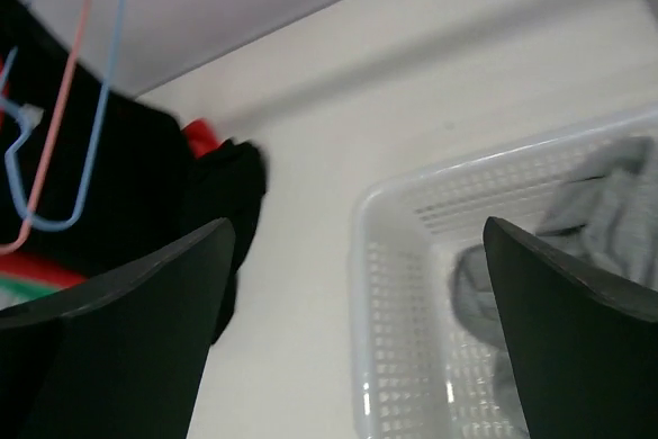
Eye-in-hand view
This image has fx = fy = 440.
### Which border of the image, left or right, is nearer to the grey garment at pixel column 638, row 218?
right

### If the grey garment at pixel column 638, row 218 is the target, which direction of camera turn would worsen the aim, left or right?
left

